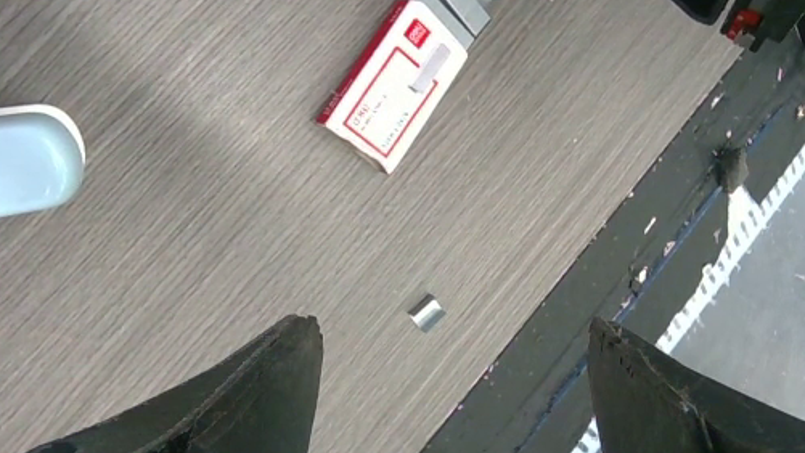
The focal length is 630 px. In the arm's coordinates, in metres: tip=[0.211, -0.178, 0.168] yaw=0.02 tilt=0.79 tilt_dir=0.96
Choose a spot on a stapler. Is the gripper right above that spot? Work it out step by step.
Stapler: at (12, 164)
Going straight down, the gripper lands at: (274, 213)
Error right in the picture ≈ -0.088 m
Error up in the picture ≈ 0.033 m
Picture right, in the arm's axes = (cos(yaw), sin(yaw)) = (cos(0.02), sin(0.02)) = (1.000, 0.020)
Picture up, in the arm's axes = (-sin(yaw), cos(yaw)) = (-0.020, 1.000)
Move = error right * picture right + error up * picture up = -0.088 * (1.000, 0.020) + 0.033 * (-0.020, 1.000) = (-0.089, 0.031) m
Target = tip + move = (0.211, -0.178) + (-0.089, 0.031) = (0.122, -0.147) m
Distance to move = sqrt((-0.089)^2 + 0.031^2) = 0.094 m
Lined up (within 0.02 m)? 0.094 >= 0.02, so no
